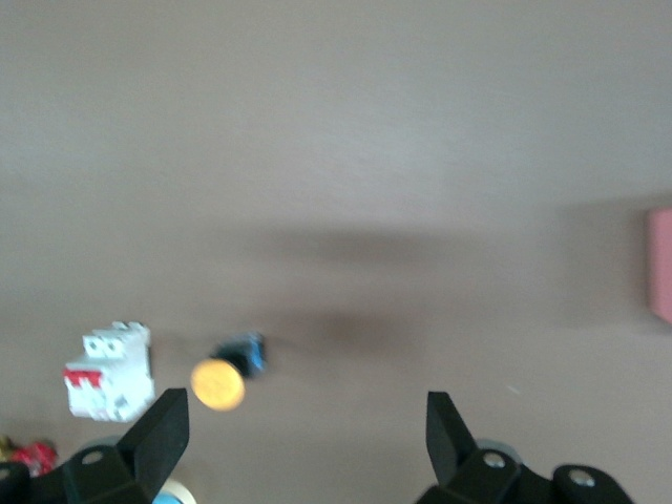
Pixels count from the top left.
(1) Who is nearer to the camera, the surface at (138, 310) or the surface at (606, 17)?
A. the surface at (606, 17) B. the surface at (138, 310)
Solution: A.
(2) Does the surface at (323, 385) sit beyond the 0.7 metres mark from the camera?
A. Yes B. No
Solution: B.
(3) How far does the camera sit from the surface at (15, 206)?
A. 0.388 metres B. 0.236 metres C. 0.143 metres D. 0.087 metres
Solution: A.
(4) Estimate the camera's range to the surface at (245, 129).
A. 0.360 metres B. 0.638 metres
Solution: A.
